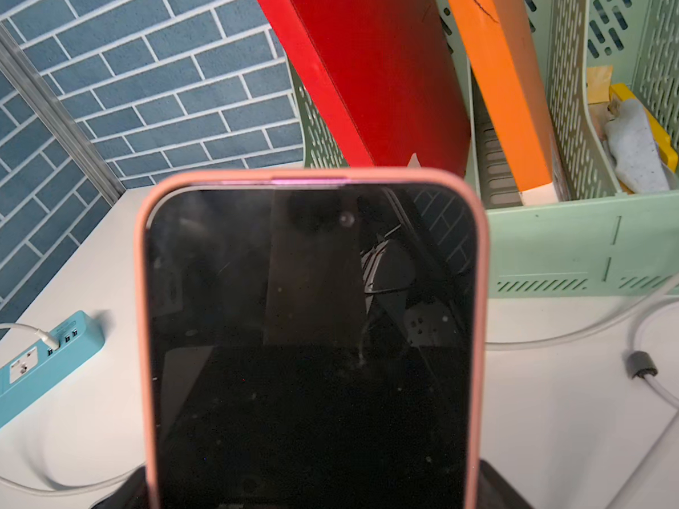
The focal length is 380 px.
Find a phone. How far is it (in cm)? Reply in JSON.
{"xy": [313, 278], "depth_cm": 8.0}
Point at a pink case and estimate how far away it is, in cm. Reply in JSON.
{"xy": [355, 176], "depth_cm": 7.7}
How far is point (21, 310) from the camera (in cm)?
63.6
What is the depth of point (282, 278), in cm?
7.9
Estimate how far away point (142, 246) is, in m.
0.078
